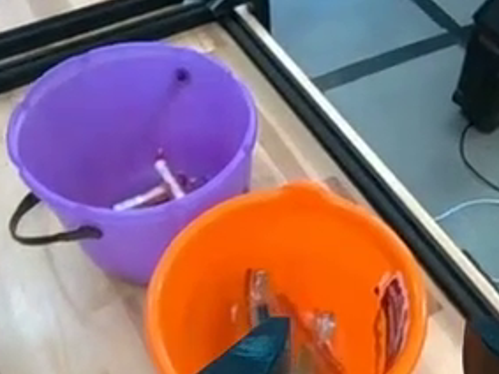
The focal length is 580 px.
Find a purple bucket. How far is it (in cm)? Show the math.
Location: (138, 97)
Edges: (92, 258), (167, 45)
Size in the image = √((167 − 92)² + (258 − 45)²) = 226 px
Physical size ≈ 18.4 cm
Distance from the camera = focal length × physical size ÷ size in the image = 580 × 18.4 ÷ 226 = 47.2 cm
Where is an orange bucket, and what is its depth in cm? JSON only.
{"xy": [295, 233], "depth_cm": 40.6}
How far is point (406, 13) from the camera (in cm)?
210.7
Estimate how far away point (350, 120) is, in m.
1.790
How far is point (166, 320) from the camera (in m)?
0.342
